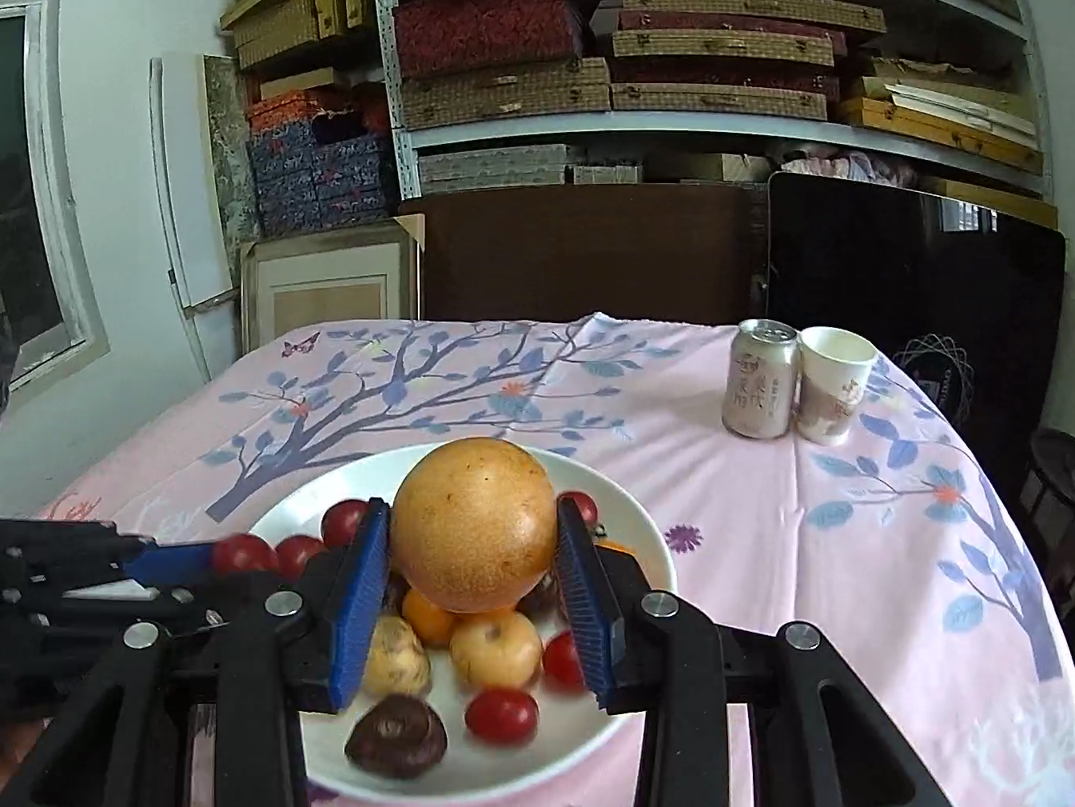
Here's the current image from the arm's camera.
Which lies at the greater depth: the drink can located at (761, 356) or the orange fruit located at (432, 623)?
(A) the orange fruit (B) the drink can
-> (B)
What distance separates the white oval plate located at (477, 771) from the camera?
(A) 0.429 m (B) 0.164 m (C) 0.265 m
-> (B)
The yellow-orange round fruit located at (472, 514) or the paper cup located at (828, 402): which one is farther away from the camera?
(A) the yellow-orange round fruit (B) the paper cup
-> (B)
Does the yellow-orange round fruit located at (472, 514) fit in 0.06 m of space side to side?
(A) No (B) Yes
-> (B)
